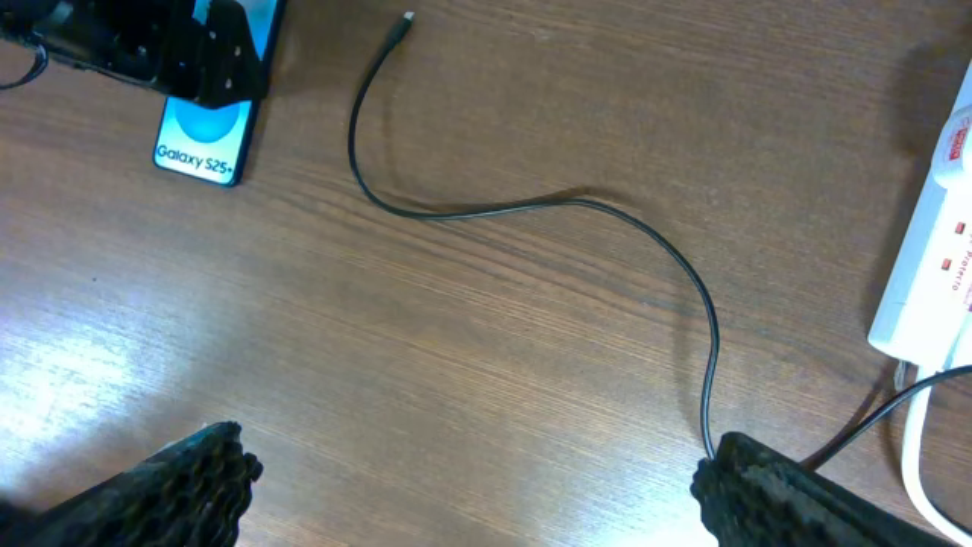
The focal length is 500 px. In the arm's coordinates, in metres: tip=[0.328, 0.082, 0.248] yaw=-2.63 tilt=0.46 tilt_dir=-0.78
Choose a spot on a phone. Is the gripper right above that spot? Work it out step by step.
Phone: at (204, 135)
Going straight down, the gripper lands at: (532, 327)
Error right in the picture ≈ -0.252 m
Error up in the picture ≈ 0.142 m
Picture right, in the arm's axes = (cos(yaw), sin(yaw)) = (cos(-2.63), sin(-2.63)) = (-0.872, -0.490)
Picture up, in the arm's axes = (-sin(yaw), cos(yaw)) = (0.490, -0.872)
Move = error right × picture right + error up × picture up = -0.252 × (-0.872, -0.490) + 0.142 × (0.490, -0.872) = (0.289, 0.000) m
Goal = tip + move = (0.328, 0.082) + (0.289, 0.000) = (0.617, 0.082) m
Distance to move = √(0.289² + 0.000²) = 0.289 m
Lined up (within 0.02 m)? 0.289 ≥ 0.02, so no
